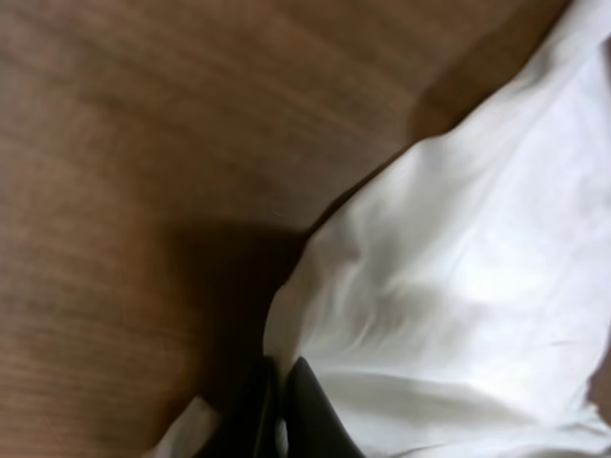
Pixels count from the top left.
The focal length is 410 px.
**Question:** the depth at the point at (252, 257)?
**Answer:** 4.6 in

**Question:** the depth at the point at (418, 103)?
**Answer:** 5.0 in

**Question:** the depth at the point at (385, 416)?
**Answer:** 6.4 in

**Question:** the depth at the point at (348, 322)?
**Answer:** 5.3 in

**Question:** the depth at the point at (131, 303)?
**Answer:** 4.1 in

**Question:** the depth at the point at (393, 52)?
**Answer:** 4.6 in

